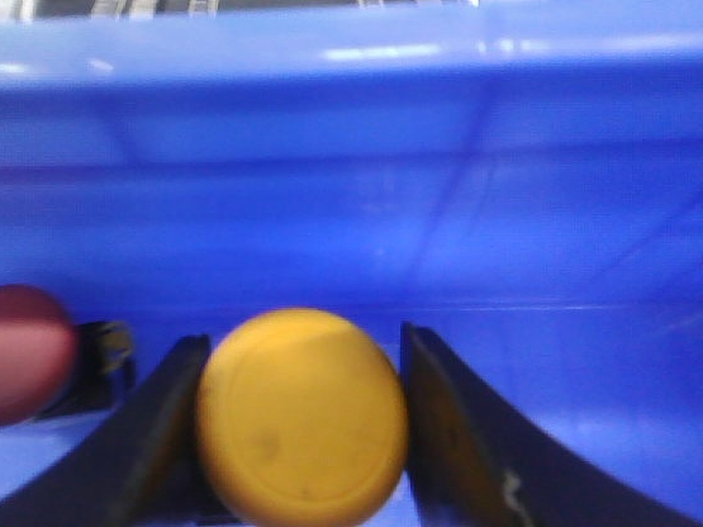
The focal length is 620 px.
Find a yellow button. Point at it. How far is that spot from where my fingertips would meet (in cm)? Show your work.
Where the fingertips would meet: pixel (306, 378), depth ~ 11.7 cm
Yellow button: pixel (302, 413), depth ~ 10.2 cm
Forward = object depth - fingertip depth = 10.2 - 11.7 = -1.5 cm
Right of the fingertips ~ -0.1 cm
Down from the fingertips ~ 0.2 cm
Total distance = sqrt(forward**2 + right**2 + down**2) = sqrt((-1.5)**2 + (-0.1)**2 + 0.2**2) = 1.5 cm
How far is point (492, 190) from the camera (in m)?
0.143
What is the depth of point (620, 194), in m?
0.147
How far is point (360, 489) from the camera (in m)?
0.098
